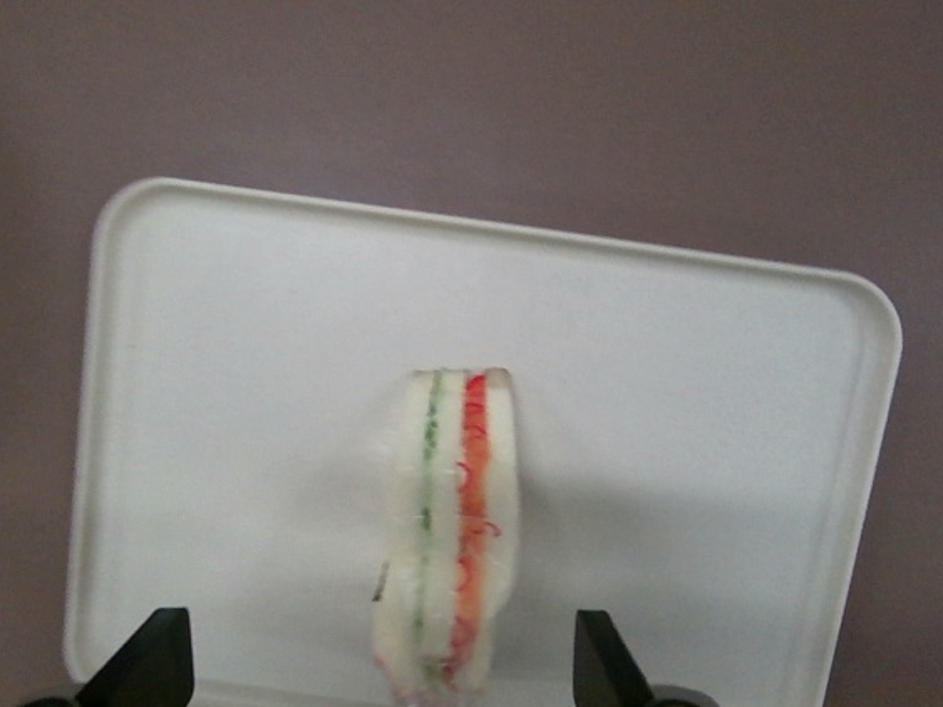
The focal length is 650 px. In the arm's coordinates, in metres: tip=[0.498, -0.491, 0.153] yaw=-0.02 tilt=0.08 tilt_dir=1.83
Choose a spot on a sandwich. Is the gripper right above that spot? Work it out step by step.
Sandwich: pixel (451, 536)
Spot straight below the gripper: (411, 515)
Offset right in the image ≈ 0.016 m
Offset up in the image ≈ -0.008 m
Image right, in the arm's axes = (cos(yaw), sin(yaw)) = (cos(-0.02), sin(-0.02)) = (1.000, -0.020)
Image up, in the arm's axes = (-sin(yaw), cos(yaw)) = (0.020, 1.000)
Move = offset right × image right + offset up × image up = 0.016 × (1.000, -0.020) + (-0.008) × (0.020, 1.000) = (0.016, -0.008) m
Goal = tip + move = (0.498, -0.491) + (0.016, -0.008) = (0.514, -0.499) m
Distance to move = √(0.016² + (-0.008)²) = 0.018 m
Lined up (within 0.02 m)? 0.018 < 0.02, so yes
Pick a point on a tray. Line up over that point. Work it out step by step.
Tray: pixel (231, 369)
Spot straight below the gripper: (411, 515)
Offset right in the image ≈ -0.088 m
Offset up in the image ≈ 0.060 m
Image right, in the arm's axes = (cos(yaw), sin(yaw)) = (cos(-0.02), sin(-0.02)) = (1.000, -0.020)
Image up, in the arm's axes = (-sin(yaw), cos(yaw)) = (0.020, 1.000)
Move = offset right × image right + offset up × image up = -0.088 × (1.000, -0.020) + 0.060 × (0.020, 1.000) = (-0.087, 0.062) m
Goal = tip + move = (0.498, -0.491) + (-0.087, 0.062) = (0.411, -0.429) m
Distance to move = √((-0.087)² + 0.062²) = 0.107 m
Already lined up (within 0.02 m)? 0.107 ≥ 0.02, so no
